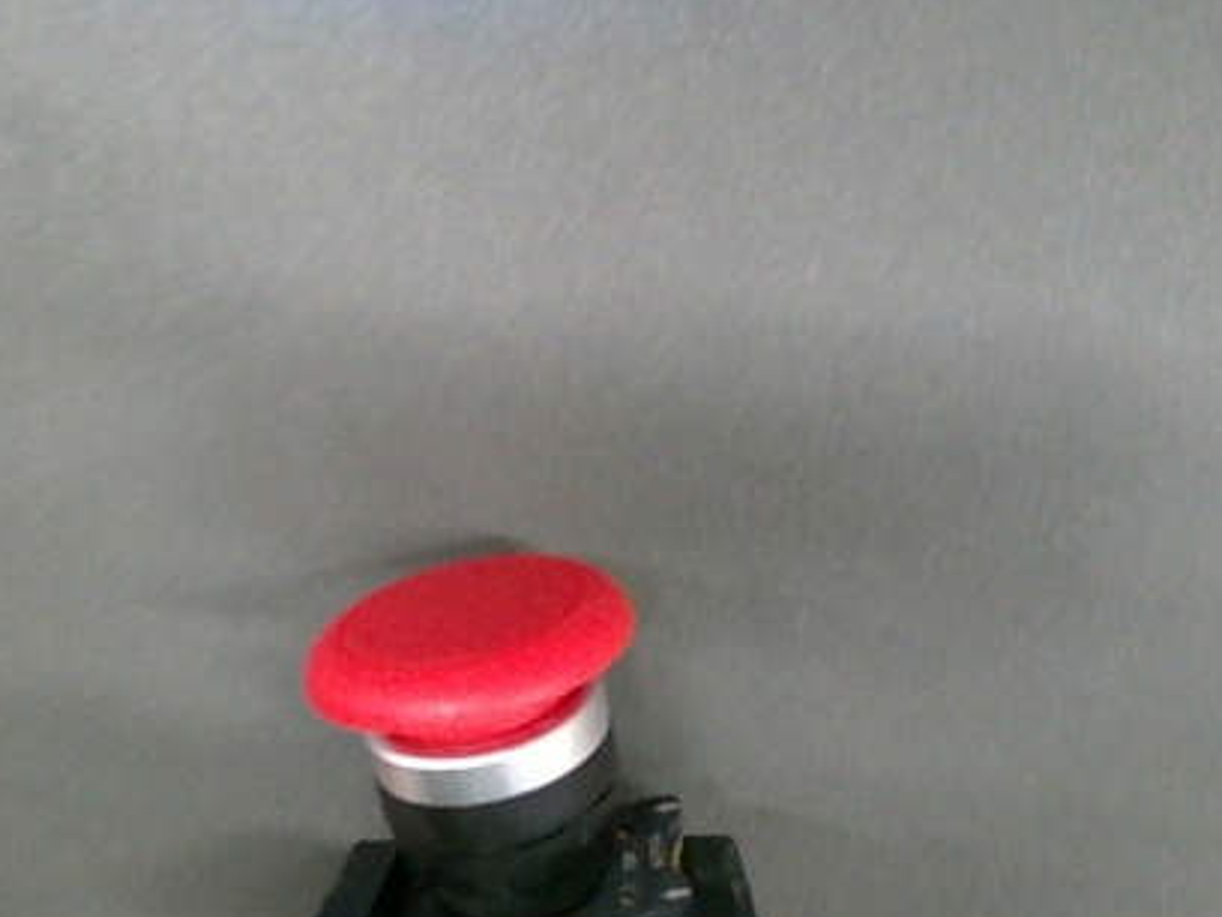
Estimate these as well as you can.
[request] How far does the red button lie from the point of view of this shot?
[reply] Depth: 0.129 m.
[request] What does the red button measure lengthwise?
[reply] That's around 0.039 m.
